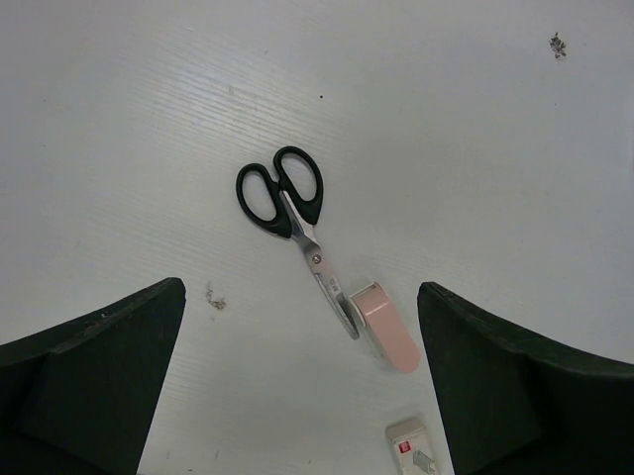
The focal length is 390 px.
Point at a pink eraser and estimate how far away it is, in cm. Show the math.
Location: (379, 314)
Endpoints: (365, 290), (412, 370)
Apparent size = √((412 − 365)² + (370 − 290)²) = 93 px
Real size ≈ 6.5 cm
Distance = focal length × real size / apparent size = 390 × 6.5 / 93 = 27.3 cm
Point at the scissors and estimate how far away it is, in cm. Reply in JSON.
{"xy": [293, 222], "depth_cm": 29.3}
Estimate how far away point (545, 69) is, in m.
0.328
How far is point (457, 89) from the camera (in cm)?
31.6
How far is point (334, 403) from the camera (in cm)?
30.4
